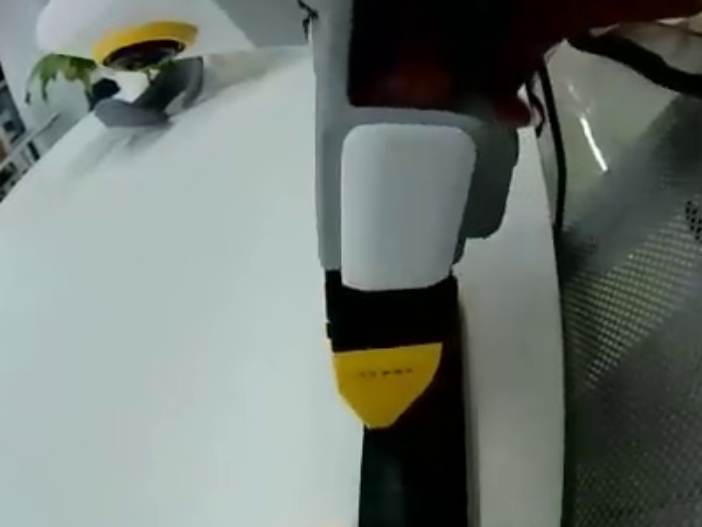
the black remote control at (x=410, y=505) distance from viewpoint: 10.3 centimetres
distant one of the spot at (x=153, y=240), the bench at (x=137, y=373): the spot at (x=153, y=240)
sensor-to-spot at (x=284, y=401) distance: 14.9 centimetres
